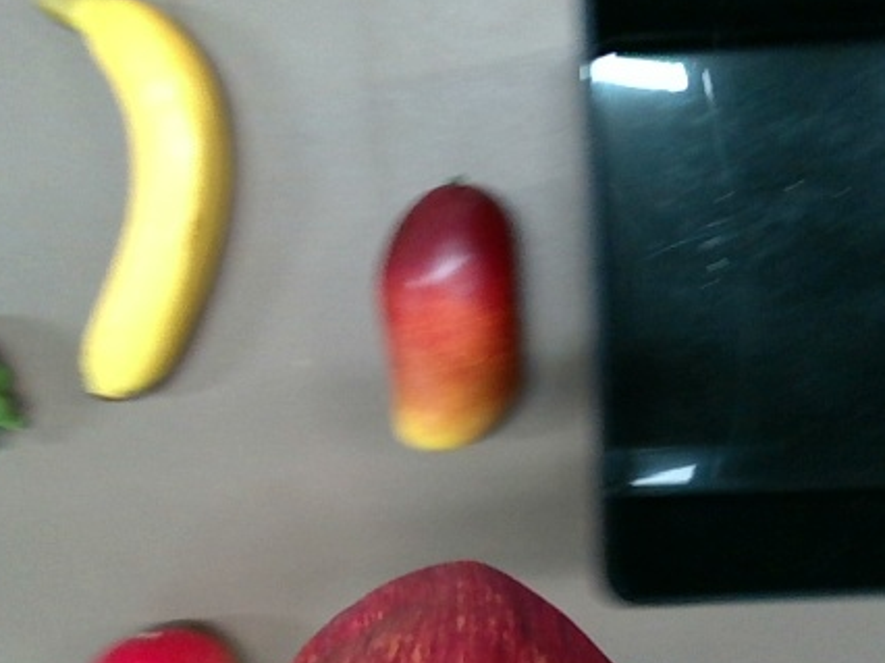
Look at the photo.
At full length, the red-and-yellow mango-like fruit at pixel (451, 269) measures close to 116 millimeters.
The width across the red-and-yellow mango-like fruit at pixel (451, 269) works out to 57 millimeters.
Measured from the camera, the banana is 345 millimeters away.
